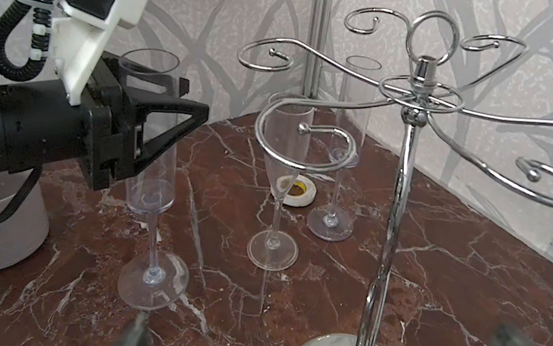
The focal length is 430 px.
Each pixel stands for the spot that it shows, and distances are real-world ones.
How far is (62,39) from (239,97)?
0.66 m

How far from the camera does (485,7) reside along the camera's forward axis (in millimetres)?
648

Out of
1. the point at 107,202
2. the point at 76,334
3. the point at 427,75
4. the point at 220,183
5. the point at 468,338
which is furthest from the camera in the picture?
the point at 220,183

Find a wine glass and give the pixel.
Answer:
(151, 187)

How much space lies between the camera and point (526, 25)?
0.61 meters

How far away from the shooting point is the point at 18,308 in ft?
1.70

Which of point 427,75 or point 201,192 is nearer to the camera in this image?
point 427,75

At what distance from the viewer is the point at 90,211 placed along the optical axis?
64.4cm

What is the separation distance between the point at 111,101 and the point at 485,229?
23.63 inches

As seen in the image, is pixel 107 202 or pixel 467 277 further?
pixel 107 202

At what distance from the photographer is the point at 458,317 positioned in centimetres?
55.3

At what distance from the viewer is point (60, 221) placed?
24.48 inches

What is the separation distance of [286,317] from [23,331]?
0.27 metres

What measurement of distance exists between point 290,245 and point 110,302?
0.746 ft

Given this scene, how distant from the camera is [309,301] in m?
0.55

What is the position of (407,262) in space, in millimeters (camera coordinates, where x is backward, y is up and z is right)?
(-617, -113, 186)

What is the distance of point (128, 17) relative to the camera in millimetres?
302

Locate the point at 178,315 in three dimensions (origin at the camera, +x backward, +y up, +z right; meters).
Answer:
(-0.528, -0.143, -0.107)
